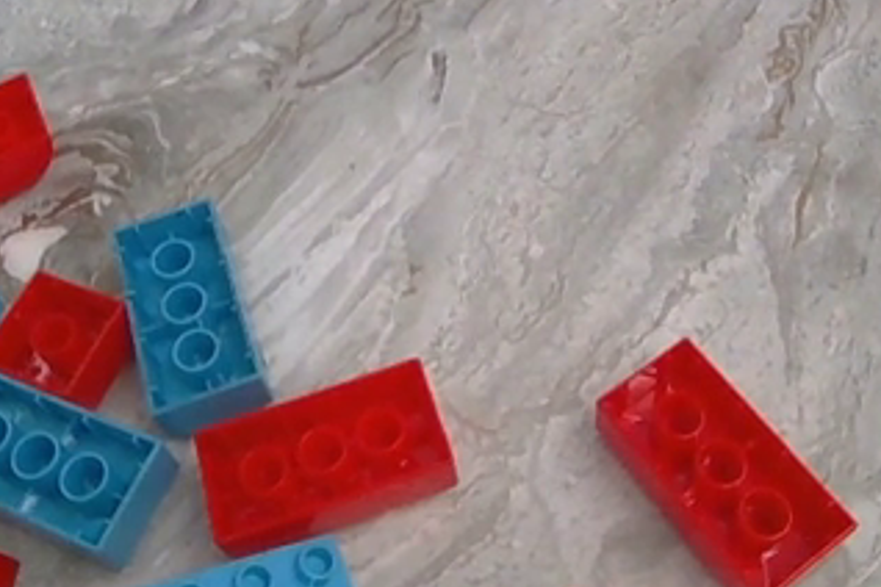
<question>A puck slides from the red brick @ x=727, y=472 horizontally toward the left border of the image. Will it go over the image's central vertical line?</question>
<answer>yes</answer>
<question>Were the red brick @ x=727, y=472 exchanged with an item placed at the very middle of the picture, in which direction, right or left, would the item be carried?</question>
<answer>right</answer>
